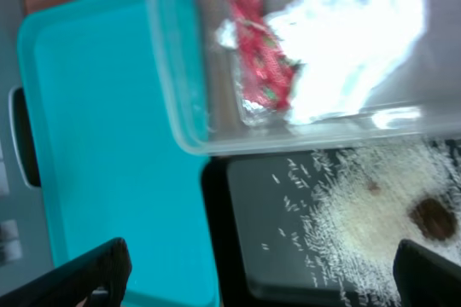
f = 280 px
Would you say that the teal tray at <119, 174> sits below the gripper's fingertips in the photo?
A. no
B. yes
A. no
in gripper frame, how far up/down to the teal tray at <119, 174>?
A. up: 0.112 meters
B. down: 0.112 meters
B. down: 0.112 meters
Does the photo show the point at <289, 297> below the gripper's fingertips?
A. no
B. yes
B. yes
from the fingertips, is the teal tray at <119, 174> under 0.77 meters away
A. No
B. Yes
B. Yes
